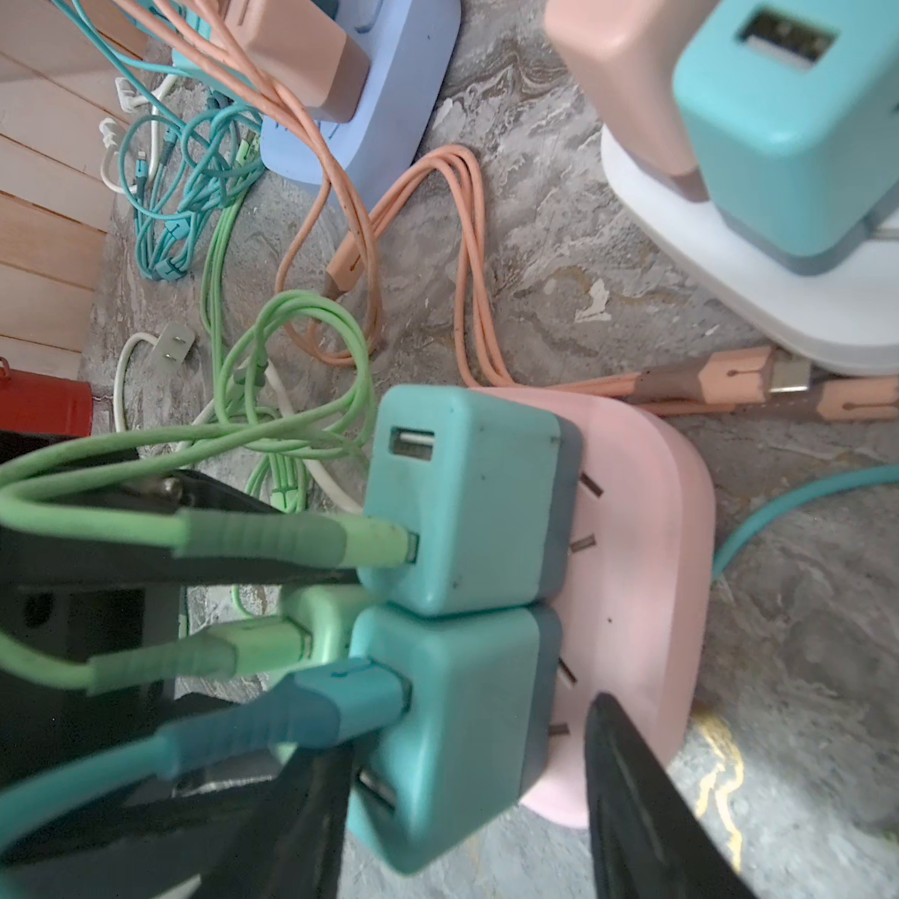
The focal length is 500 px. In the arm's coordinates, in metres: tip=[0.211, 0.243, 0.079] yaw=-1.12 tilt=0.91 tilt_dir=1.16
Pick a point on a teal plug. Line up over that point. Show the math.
Teal plug: at (457, 778)
Going straight down, the gripper lands at: (452, 727)
Offset right in the image: about 0.002 m
Offset up in the image: about -0.007 m
Image right, in the arm's axes = (cos(yaw), sin(yaw)) = (cos(-1.12), sin(-1.12)) = (0.436, -0.900)
Image up, in the arm's axes = (-sin(yaw), cos(yaw)) = (0.900, 0.436)
Move = offset right * image right + offset up * image up = 0.002 * (0.436, -0.900) + (-0.007) * (0.900, 0.436) = (-0.005, -0.005) m
Goal = tip + move = (0.211, 0.243) + (-0.005, -0.005) = (0.206, 0.238) m
Distance to move = sqrt((-0.005)^2 + (-0.005)^2) = 0.007 m
Already lined up (within 0.02 m)? 0.007 < 0.02, so yes
